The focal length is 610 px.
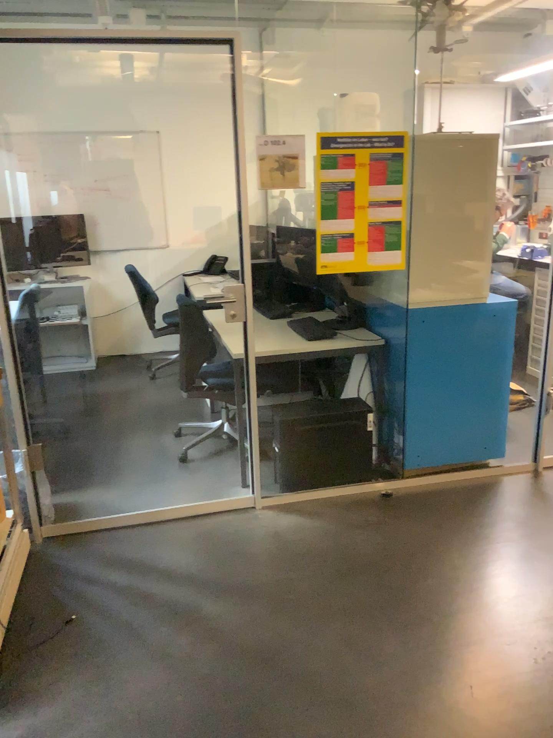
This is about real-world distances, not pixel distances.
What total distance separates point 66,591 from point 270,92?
2155 mm

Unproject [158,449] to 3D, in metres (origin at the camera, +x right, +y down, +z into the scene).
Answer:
(-0.71, 0.54, 3.69)

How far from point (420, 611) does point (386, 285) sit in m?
1.55

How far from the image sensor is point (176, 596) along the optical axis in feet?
7.69

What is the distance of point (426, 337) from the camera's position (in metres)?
3.02

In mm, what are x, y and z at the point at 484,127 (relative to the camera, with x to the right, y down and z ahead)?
(948, -1063, 2779)

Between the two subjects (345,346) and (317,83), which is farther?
(345,346)

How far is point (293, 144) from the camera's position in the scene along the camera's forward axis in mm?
2578

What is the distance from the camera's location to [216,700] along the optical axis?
73.3 inches

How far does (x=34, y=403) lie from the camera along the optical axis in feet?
14.2

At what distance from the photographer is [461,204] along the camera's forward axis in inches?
113

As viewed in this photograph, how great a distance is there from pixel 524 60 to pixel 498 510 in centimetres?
204

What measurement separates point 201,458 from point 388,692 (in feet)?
6.18

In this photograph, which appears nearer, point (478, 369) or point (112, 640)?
point (112, 640)

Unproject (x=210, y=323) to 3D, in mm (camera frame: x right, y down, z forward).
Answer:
(-342, -200, 3217)

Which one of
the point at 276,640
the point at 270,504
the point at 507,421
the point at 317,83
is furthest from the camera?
the point at 507,421

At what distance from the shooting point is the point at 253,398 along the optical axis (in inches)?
115

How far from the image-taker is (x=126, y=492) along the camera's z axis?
3162 mm

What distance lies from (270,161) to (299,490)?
1.58 metres

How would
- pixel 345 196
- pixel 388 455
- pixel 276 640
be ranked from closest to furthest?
pixel 276 640, pixel 345 196, pixel 388 455

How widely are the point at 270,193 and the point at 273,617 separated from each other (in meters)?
1.70

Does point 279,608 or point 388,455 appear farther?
point 388,455

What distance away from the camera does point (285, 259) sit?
2.75 metres
